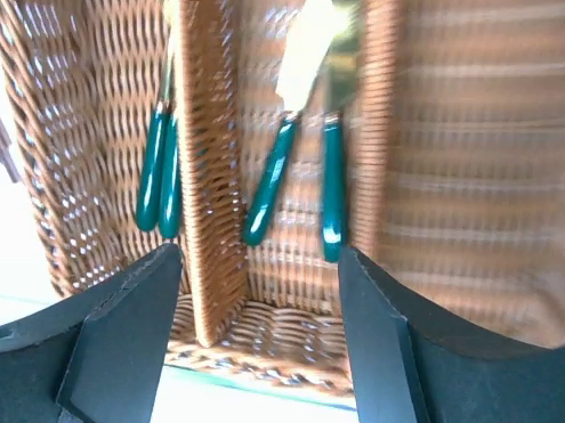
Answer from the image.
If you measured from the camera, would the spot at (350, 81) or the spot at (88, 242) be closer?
the spot at (350, 81)
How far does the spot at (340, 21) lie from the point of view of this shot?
around 22.0 centimetres
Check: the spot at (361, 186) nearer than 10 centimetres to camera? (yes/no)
no
